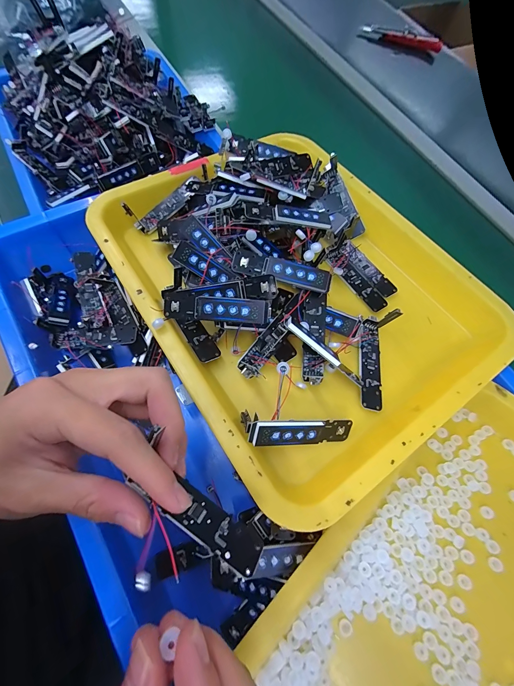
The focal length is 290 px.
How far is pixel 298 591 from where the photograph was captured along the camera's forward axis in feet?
0.625

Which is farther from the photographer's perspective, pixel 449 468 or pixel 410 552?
pixel 449 468

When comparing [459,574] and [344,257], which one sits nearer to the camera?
[459,574]

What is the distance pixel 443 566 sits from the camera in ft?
0.693

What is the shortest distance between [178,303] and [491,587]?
30.4 centimetres

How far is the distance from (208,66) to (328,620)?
194.1cm

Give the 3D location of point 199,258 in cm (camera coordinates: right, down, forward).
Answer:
(-4.5, -6.6, 22.6)

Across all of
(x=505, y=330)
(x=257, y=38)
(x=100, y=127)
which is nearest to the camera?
(x=505, y=330)

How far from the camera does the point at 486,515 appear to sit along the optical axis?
0.747 ft

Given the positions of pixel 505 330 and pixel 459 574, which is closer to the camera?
pixel 459 574

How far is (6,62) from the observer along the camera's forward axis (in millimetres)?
387

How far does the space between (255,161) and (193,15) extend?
4.709 ft

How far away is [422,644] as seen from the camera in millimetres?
191

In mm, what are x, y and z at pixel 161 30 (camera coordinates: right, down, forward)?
(-442, -1446, 1344)

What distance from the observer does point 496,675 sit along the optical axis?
0.183 m

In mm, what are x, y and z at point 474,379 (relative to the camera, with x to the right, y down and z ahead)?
(162, 28, 216)

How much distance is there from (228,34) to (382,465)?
1.691 meters

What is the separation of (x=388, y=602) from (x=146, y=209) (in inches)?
15.22

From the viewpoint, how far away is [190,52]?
137.0 centimetres

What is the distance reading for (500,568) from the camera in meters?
0.210

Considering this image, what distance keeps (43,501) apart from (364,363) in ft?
0.725

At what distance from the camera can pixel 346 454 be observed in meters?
0.209

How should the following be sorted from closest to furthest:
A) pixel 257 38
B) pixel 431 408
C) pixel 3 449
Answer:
pixel 3 449
pixel 431 408
pixel 257 38
